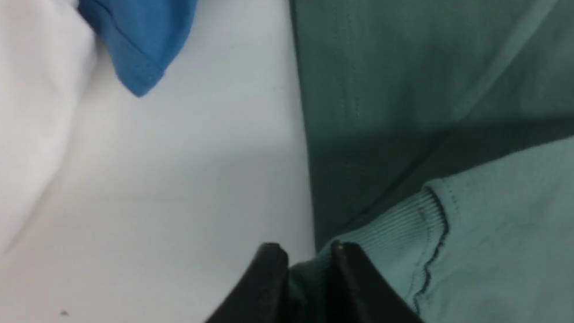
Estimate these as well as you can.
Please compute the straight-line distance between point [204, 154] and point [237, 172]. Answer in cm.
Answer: Roughly 1.6 cm.
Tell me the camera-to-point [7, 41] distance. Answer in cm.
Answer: Maybe 18.5 cm.
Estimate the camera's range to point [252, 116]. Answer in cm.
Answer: Its depth is about 20.8 cm.
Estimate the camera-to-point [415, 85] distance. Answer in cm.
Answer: Roughly 19.1 cm from the viewpoint.
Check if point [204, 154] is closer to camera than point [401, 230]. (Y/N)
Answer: N
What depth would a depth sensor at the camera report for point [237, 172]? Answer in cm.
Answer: About 21.1 cm.
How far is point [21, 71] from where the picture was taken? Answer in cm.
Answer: Point [21, 71] sits about 19.1 cm away.
